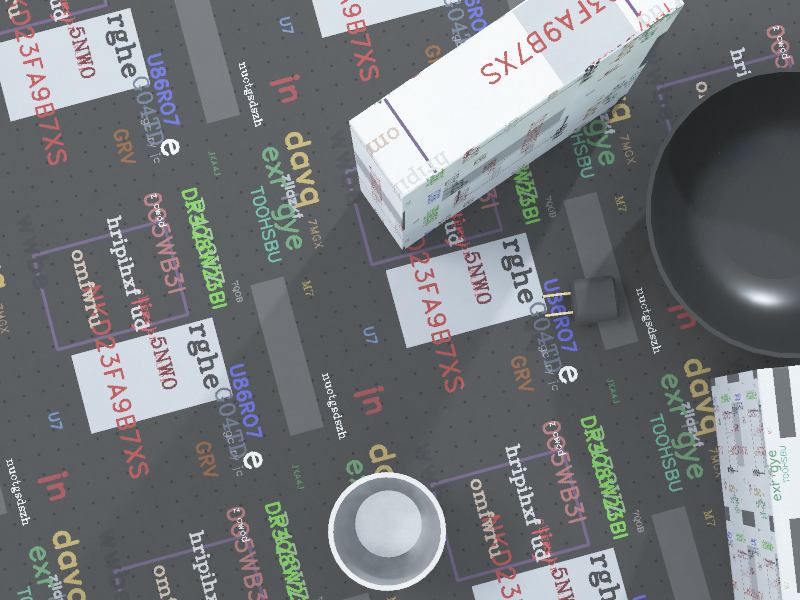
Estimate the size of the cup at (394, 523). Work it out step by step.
Actual span ≈ 7.0 cm
Edges: (345, 572), (428, 490)
Span in the image = sqrt((428 - 345)^2 + (572 - 490)^2) = 117 px
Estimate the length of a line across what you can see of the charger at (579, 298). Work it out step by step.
Actual span ≈ 2.8 cm
Edges: (577, 280), (583, 323)
Span in the image = sqrt((583 - 577)^2 + (323 - 280)^2) = 43 px
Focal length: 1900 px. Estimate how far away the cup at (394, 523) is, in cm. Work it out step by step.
Distance = focal length * actual span / span in the image = 1900 * 7.0 / 117 = 113.7 cm
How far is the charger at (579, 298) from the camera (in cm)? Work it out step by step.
Distance = focal length * actual span / span in the image = 1900 * 2.8 / 43 = 123.7 cm
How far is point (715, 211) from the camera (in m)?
1.26
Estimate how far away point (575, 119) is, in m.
1.19
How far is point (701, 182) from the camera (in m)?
1.25
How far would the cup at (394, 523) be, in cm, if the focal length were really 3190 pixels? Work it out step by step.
Distance = focal length * actual span / span in the image = 3190 * 7.0 / 117 = 190.9 cm
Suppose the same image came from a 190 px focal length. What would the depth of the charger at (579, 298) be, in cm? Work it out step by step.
Distance = focal length * actual span / span in the image = 190 * 2.8 / 43 = 12.4 cm
